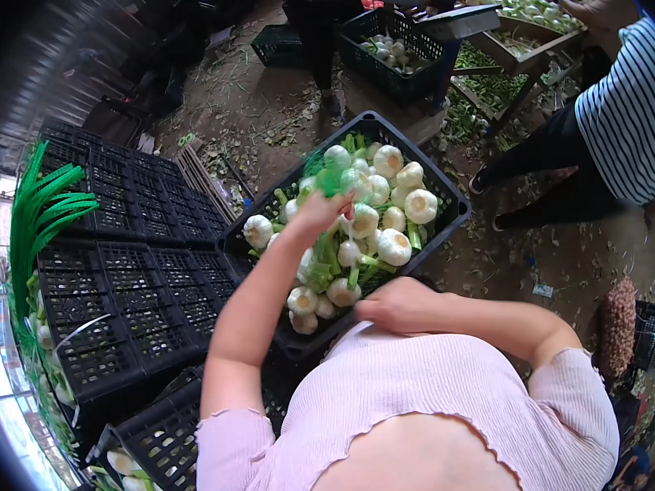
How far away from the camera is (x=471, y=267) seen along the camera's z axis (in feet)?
4.117

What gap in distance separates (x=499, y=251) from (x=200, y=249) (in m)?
1.585

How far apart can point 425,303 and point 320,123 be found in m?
1.542

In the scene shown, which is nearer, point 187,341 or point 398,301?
point 398,301

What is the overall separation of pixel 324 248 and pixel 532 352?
369 mm

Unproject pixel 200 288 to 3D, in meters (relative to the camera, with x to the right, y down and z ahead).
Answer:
(-0.501, 0.164, 0.901)

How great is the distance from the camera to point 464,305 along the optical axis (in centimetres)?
27.7

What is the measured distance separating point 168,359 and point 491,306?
2.381 feet

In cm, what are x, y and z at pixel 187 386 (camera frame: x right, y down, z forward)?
(-25.0, 24.4, 34.4)

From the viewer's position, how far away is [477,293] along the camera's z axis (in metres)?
1.248

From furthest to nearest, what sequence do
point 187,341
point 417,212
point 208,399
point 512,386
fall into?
point 187,341 > point 417,212 > point 208,399 > point 512,386

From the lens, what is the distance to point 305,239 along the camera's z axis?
326 millimetres

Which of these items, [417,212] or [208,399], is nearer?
[208,399]

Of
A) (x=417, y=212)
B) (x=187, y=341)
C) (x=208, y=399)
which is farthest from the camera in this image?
(x=187, y=341)

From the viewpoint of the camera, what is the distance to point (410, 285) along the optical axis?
321 millimetres

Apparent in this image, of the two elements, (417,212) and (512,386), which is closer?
(512,386)

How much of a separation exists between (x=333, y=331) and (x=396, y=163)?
0.343m

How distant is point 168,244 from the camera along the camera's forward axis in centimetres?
87.8

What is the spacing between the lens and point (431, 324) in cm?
27.7

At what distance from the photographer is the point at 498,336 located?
24.6 centimetres

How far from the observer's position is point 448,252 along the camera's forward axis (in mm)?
1292

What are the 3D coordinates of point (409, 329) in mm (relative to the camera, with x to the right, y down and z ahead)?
(100, 103, 290)

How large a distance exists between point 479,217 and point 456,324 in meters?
1.253
